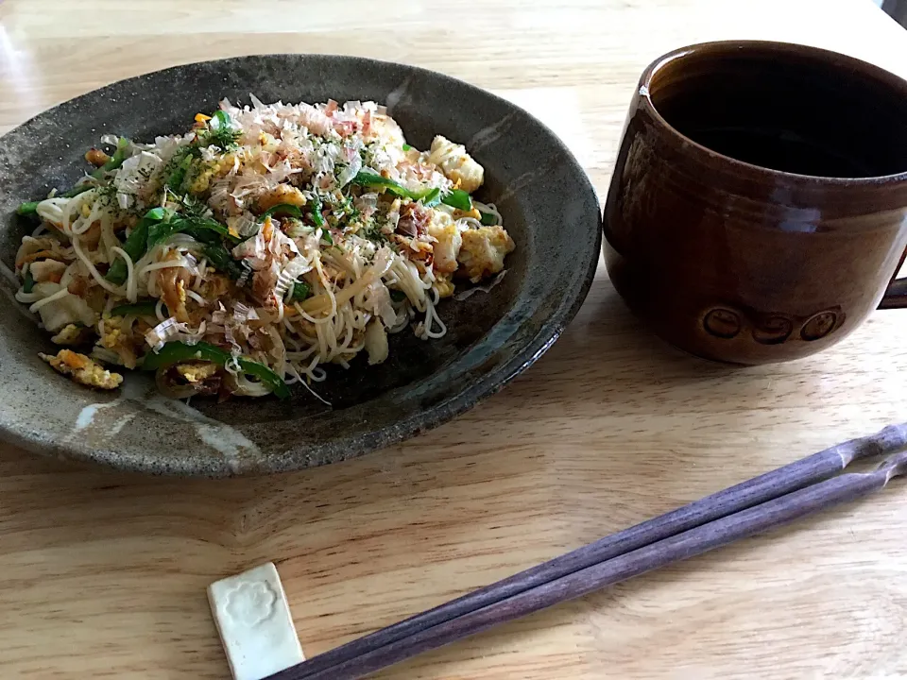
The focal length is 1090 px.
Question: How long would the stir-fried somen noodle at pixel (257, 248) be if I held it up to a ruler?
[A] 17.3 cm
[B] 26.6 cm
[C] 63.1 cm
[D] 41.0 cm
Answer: A

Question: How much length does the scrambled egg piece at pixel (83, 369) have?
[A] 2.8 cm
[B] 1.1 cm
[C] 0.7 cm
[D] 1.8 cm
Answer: A

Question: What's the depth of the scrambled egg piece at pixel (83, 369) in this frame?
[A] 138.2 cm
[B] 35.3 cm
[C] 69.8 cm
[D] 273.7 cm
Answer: B

